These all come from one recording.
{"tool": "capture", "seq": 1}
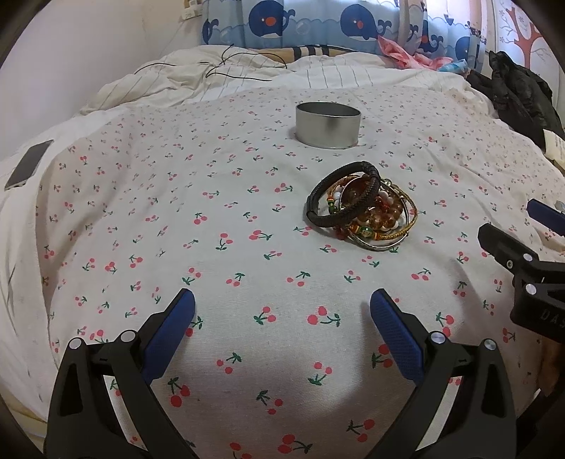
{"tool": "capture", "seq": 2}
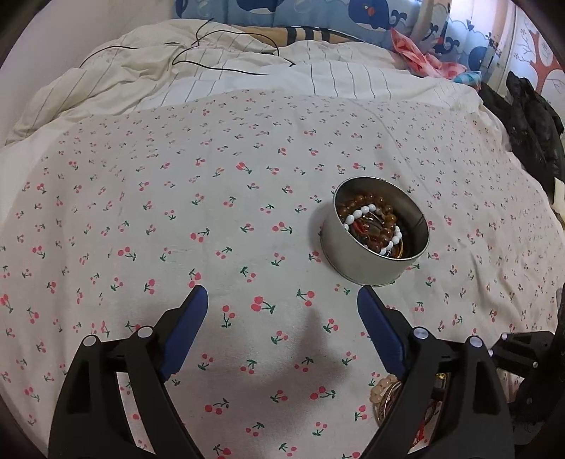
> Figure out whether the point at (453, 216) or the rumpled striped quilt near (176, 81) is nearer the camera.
point at (453, 216)
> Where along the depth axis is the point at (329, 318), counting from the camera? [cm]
16.1
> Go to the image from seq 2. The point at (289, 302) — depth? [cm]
16.7
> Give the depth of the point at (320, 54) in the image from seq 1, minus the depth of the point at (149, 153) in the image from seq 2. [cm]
55.1
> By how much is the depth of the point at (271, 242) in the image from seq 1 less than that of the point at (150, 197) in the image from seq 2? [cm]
3.6
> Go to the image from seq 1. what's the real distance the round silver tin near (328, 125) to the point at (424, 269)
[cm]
21.7
